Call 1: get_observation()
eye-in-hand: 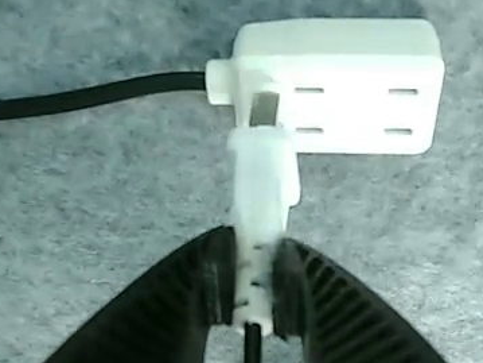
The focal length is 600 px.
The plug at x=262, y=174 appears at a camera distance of 13.1 cm.
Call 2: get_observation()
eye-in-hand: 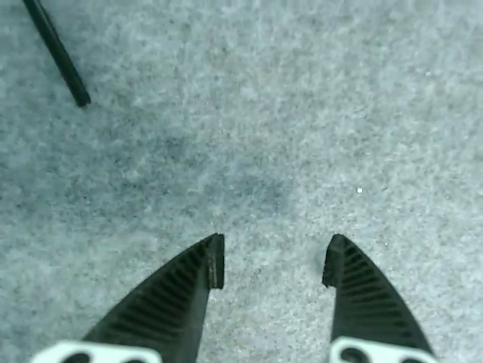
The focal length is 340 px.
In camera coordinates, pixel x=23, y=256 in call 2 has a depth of 14.5 cm.
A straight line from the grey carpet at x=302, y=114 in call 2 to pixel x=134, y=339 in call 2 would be 9.8 cm long.
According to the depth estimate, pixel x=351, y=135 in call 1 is 14.8 cm from the camera.
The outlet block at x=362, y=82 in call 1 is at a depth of 13.7 cm.
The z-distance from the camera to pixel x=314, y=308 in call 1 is 10.6 cm.
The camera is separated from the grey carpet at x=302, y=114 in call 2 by 13.6 cm.
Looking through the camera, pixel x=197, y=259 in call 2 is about 11.1 cm away.
